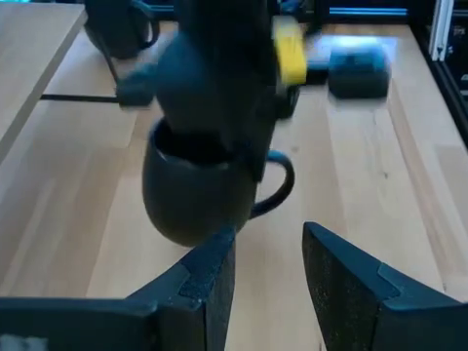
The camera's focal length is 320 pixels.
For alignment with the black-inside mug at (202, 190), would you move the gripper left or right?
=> Easy: left.
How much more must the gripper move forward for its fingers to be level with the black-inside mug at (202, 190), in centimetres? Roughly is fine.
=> Close to 13 cm.
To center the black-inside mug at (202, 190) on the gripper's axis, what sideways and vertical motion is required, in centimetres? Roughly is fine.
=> Shift 4 cm left and 4 cm down.
